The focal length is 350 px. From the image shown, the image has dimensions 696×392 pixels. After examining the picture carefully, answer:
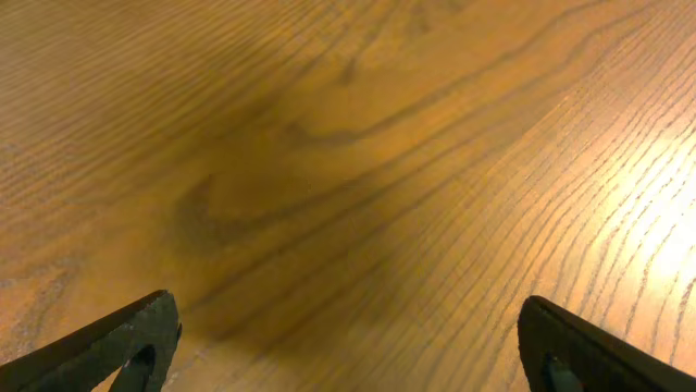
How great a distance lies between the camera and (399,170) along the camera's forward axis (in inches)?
8.26

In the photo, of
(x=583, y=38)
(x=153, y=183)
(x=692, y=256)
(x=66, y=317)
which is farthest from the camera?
(x=583, y=38)

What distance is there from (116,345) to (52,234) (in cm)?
14.4

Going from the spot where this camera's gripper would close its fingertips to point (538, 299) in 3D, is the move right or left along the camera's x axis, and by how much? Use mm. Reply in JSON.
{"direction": "right", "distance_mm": 49}

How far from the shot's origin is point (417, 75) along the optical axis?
23.7 cm

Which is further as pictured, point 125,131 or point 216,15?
point 216,15

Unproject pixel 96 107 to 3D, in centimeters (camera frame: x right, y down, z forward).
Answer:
(-14.4, -5.0, 20.2)

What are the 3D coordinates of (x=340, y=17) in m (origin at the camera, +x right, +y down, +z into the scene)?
(-0.003, -0.125, 0.248)

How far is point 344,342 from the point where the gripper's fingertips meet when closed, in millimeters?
86

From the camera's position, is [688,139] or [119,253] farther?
[688,139]

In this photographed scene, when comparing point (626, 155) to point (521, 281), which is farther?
point (626, 155)

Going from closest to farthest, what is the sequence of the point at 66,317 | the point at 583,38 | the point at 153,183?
1. the point at 66,317
2. the point at 153,183
3. the point at 583,38

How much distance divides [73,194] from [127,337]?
14.8 centimetres

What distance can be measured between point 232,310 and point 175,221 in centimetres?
5.6

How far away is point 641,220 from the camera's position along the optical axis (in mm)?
216

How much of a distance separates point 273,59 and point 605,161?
22.7 cm

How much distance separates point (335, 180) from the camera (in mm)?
203

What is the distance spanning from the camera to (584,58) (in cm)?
26.2

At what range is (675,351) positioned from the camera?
7.42 inches

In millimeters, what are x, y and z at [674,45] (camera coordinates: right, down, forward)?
(262, -119, 279)

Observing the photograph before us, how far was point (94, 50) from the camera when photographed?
216 millimetres

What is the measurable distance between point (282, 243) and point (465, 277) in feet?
0.330

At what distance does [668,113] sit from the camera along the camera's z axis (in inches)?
9.88

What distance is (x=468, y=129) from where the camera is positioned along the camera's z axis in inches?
8.90

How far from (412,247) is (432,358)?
0.184ft

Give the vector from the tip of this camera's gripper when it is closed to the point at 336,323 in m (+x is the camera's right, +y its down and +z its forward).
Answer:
(-0.004, 0.029, 0.080)

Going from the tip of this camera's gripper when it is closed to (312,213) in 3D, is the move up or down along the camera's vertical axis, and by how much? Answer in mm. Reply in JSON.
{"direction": "up", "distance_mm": 24}
